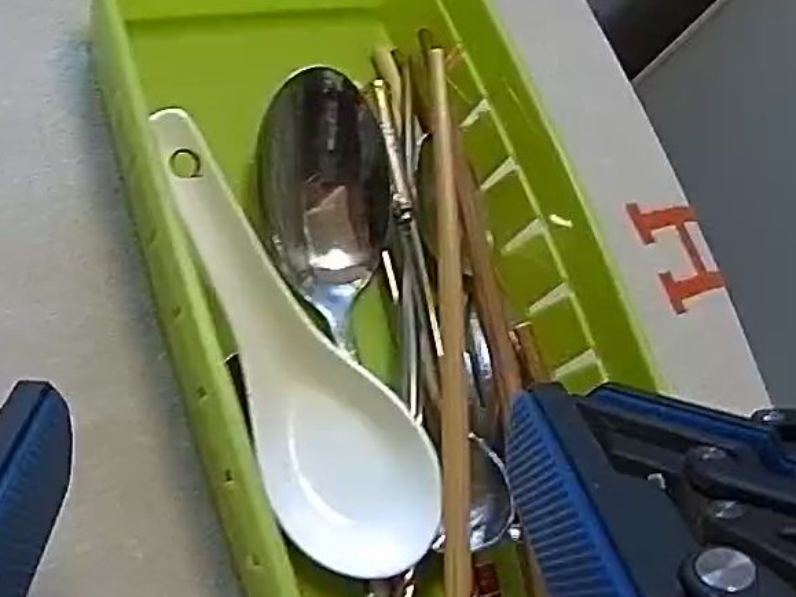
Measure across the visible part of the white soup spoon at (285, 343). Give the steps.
Actual span ≈ 12.6 cm
Edge pixels: (168, 109), (400, 574)
Span in pixels = √((400 − 168)² + (574 − 109)²) = 520 px
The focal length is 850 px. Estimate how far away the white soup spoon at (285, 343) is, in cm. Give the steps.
Depth = focal length × actual span / span in pixels = 850 × 12.6 / 520 = 20.6 cm
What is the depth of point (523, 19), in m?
0.319
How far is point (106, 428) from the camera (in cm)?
20.1
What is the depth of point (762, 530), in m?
0.111
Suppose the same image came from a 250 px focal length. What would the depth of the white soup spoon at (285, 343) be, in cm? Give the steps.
Depth = focal length × actual span / span in pixels = 250 × 12.6 / 520 = 6.1 cm
